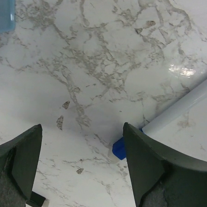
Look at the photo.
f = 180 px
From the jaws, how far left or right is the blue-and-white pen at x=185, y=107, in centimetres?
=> right: 7.9
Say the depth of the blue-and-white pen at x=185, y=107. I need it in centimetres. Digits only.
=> 13.6
